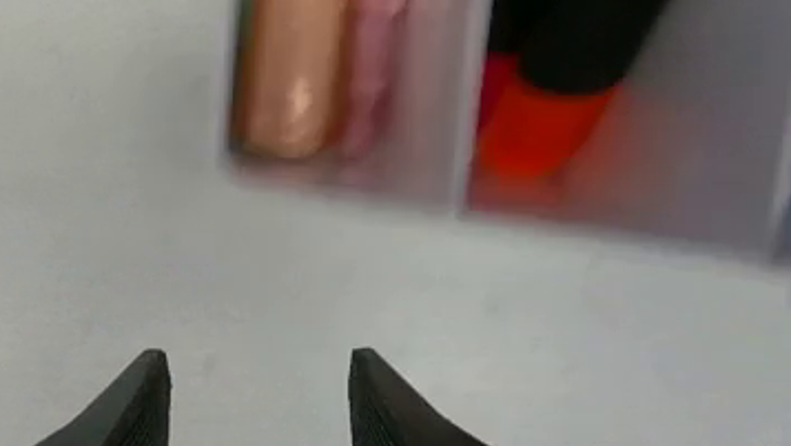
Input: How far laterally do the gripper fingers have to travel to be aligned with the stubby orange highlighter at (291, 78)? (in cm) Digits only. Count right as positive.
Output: +0.6
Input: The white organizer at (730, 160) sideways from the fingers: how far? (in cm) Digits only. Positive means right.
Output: +9.1
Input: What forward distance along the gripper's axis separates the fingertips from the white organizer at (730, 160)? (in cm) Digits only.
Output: 3.8
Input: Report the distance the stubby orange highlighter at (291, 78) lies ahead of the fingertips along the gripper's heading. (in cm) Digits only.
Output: 7.2
